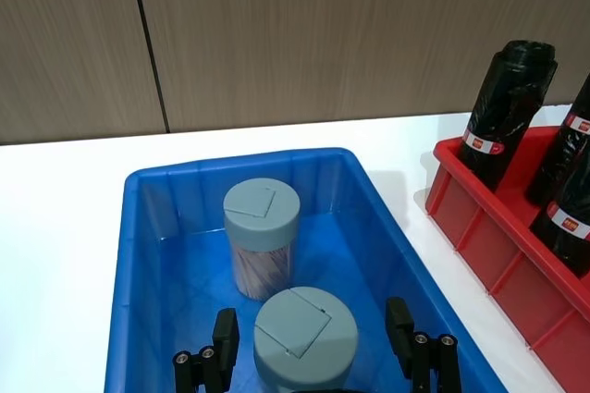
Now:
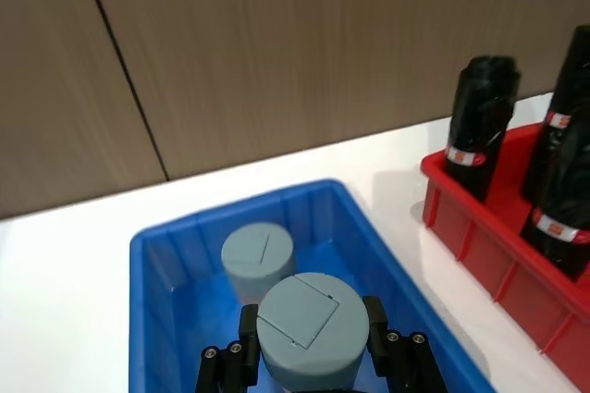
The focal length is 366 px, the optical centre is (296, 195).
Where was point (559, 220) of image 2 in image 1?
[574, 216]
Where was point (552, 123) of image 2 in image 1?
[572, 126]
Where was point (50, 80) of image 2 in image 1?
[57, 1]
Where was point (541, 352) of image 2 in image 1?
[529, 349]
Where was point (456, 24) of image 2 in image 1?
[486, 16]
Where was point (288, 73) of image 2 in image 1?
[309, 38]
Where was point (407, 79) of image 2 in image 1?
[427, 66]
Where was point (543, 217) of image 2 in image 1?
[558, 211]
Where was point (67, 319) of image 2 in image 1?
[46, 254]
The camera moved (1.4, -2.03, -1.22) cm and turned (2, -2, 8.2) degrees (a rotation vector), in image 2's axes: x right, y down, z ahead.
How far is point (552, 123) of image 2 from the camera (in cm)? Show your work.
In image 1: (572, 126)
Lens distortion: small
Without the rotation = (572, 126) rotated by (-2, 2, -8.2) degrees = (578, 97)
Disparity in x = 578 - 552 = 26 px
Pixels from centre = 578 - 296 = 282 px
Depth = (focal length × move right - pixels from centre × move ahead) / disparity = (366 × 1.4 - 282 × (-1.22)) / 26 = (512.4 - (-344.04)) / 26 = 856.44 / 26 = 32.9 cm
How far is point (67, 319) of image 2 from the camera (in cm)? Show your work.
In image 1: (46, 254)
Lens distortion: small
Without the rotation = (46, 254) rotated by (-2, 2, -8.2) degrees = (74, 299)
Disparity in y = 299 - 319 = -20 px
Pixels from centre = 299 - 195 = 104 px
Depth = (focal length × move down - pixels from centre × move ahead) / disparity = (366 × (-2.03) - 104 × (-1.22)) / (-20) = (-742.98 - (-126.88)) / (-20) = -616.1 / (-20) = 30.8 cm
